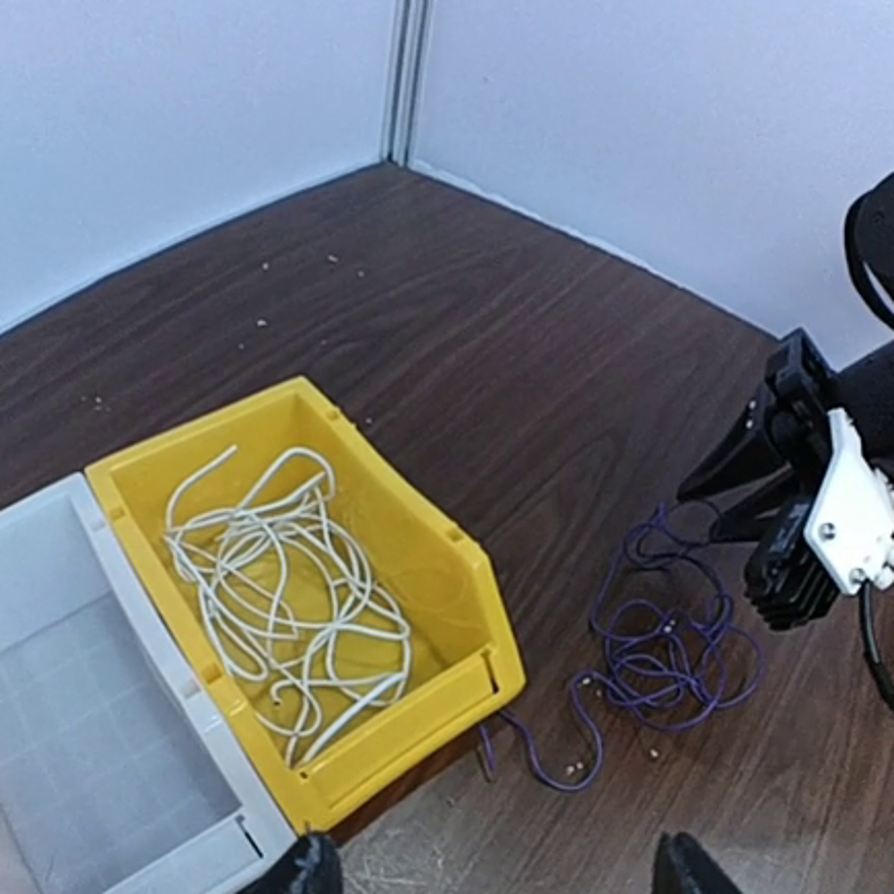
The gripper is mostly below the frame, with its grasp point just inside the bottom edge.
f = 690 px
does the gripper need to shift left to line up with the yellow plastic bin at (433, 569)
yes
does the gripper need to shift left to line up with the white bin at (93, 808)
yes
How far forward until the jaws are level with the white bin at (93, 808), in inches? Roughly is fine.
4 inches
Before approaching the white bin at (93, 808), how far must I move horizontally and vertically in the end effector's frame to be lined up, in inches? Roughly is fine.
7 inches left; 5 inches down
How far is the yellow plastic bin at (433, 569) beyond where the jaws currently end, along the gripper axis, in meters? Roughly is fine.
0.20 meters
